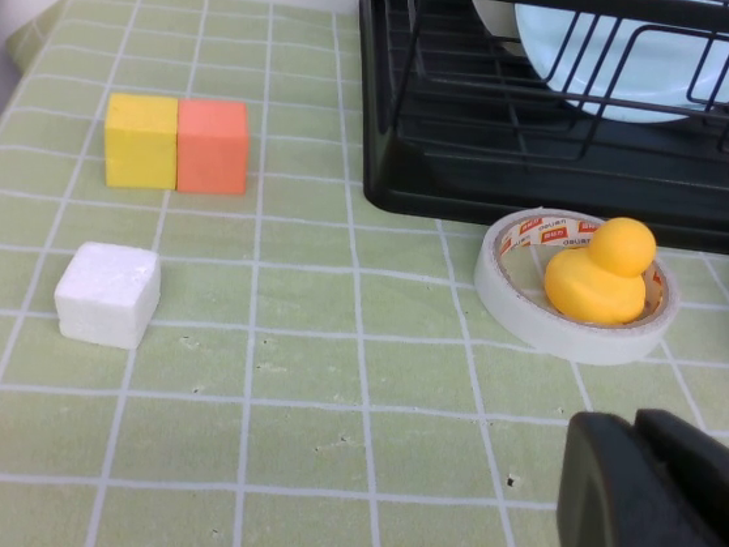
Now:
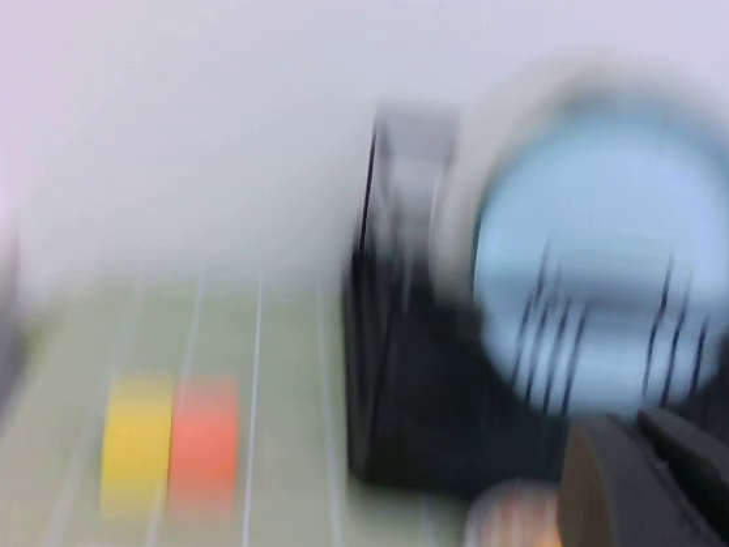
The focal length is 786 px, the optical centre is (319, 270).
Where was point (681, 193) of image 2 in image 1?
out of view
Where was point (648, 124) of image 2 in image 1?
out of view
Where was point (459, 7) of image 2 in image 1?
out of view
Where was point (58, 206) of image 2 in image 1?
out of view
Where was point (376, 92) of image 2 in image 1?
out of view
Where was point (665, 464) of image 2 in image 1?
on the gripper
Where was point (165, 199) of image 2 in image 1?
out of view
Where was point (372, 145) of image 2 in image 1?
out of view
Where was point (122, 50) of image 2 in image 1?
out of view
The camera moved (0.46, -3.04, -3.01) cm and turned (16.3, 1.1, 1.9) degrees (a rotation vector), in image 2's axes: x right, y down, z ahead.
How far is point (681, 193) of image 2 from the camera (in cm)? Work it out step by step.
Match in image 1: out of view, so can't triangulate
Depth ~ 52.9 cm
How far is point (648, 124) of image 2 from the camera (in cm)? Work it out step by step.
Match in image 1: out of view, so can't triangulate
Depth ~ 51.2 cm
